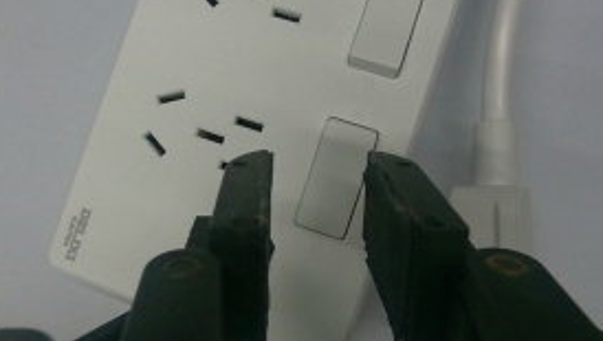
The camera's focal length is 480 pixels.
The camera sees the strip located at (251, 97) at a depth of 13 centimeters.
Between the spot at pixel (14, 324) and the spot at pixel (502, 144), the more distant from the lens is the spot at pixel (14, 324).
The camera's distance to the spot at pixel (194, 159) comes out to 13 centimeters.
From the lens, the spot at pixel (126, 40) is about 13 centimeters away.
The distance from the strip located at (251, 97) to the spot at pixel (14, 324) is 11 centimeters.
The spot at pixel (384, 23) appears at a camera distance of 13 centimeters.
